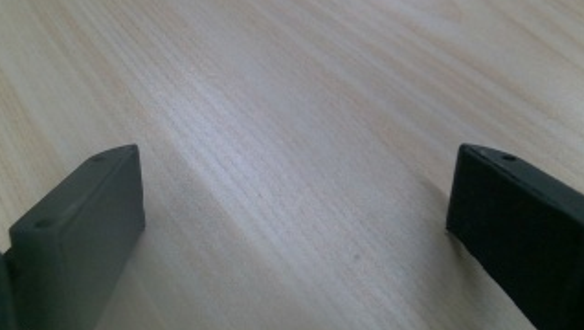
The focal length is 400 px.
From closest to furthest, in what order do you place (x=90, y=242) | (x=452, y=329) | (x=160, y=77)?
(x=90, y=242), (x=452, y=329), (x=160, y=77)

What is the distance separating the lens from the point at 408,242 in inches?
4.10

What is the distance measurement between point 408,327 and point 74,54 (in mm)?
126

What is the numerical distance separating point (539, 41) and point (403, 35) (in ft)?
0.147

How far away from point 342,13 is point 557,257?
0.101 m

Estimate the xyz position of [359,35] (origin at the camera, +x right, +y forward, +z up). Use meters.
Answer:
(0.022, 0.134, 0.043)

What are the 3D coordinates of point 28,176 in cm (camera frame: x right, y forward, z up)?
(-7.3, 10.5, -0.3)

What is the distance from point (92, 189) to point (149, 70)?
0.067m

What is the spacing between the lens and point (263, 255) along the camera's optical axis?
10.0 cm

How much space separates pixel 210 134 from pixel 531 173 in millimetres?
78

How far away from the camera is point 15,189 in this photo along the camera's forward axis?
4.06 inches

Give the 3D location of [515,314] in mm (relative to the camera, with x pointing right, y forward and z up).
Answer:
(51, 98, -35)

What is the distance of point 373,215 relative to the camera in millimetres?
107

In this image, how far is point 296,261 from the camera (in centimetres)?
10.0

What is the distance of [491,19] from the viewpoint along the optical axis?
0.140m

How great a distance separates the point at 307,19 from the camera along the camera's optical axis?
136 millimetres

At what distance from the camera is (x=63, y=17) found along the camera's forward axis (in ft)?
0.429

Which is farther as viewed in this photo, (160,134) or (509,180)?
(160,134)

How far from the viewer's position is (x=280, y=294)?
0.097 m

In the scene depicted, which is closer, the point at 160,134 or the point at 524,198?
the point at 524,198

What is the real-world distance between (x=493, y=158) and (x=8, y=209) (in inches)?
4.61

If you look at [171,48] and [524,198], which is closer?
[524,198]

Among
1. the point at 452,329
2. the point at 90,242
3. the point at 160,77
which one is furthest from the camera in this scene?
the point at 160,77
